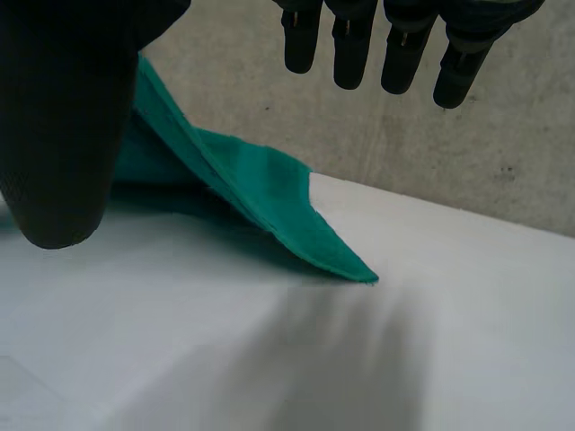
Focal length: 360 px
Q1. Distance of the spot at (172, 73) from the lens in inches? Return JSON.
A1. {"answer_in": 30.0}

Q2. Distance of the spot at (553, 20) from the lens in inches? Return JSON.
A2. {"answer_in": 17.8}

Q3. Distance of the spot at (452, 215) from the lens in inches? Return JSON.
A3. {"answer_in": 20.4}

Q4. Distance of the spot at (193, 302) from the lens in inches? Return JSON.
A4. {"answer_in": 10.3}

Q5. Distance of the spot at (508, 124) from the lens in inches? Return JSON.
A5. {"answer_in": 19.8}

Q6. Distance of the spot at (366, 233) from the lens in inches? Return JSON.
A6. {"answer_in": 16.7}

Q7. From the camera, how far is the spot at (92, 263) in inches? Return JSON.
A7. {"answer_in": 11.3}

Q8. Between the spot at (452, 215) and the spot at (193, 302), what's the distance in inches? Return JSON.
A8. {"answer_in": 16.1}

